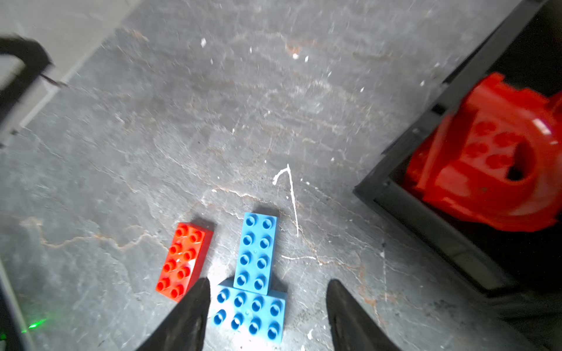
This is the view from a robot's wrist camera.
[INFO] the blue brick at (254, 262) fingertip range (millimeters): 87
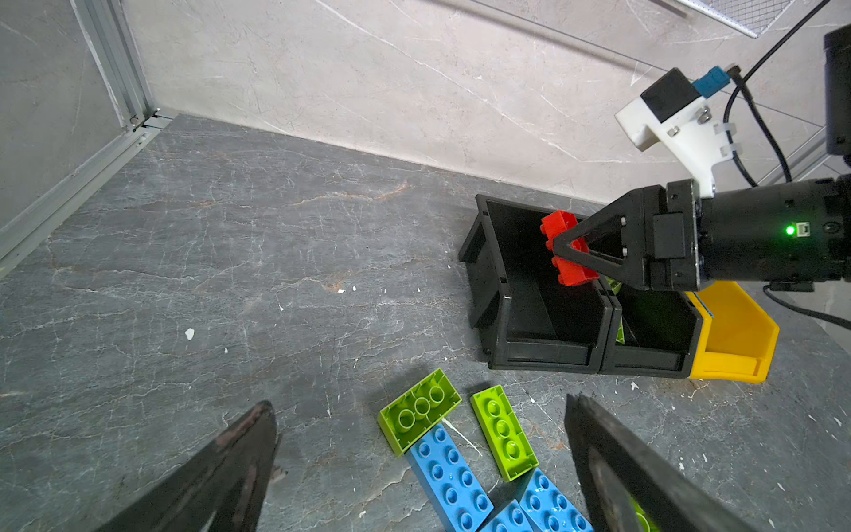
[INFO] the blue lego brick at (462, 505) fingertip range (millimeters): 166
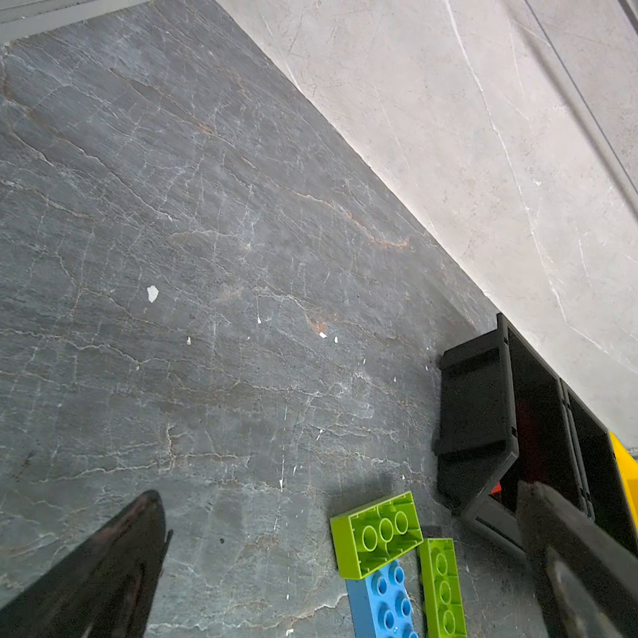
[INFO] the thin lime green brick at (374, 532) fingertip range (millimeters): 162
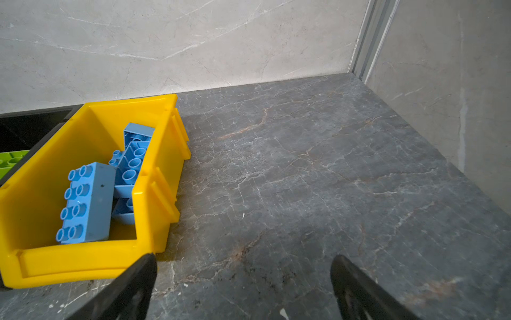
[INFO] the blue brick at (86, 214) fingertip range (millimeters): 144
